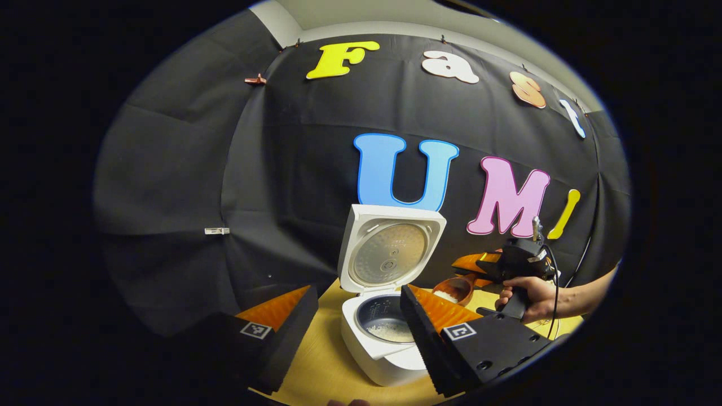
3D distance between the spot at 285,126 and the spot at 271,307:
67.7 cm
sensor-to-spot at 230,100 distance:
44.0 cm
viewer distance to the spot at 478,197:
53.1 cm
